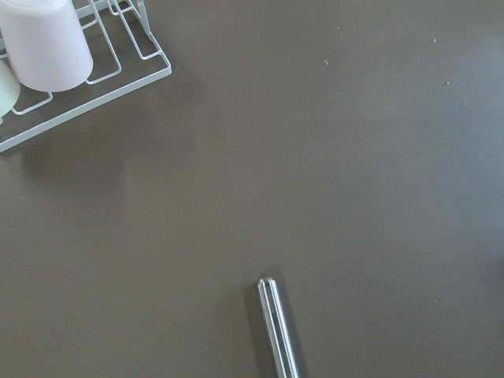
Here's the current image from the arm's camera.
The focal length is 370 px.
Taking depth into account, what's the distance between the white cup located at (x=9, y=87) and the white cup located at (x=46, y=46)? I'd say 8.7 centimeters.
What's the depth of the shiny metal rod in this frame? 38.2 centimeters or so.
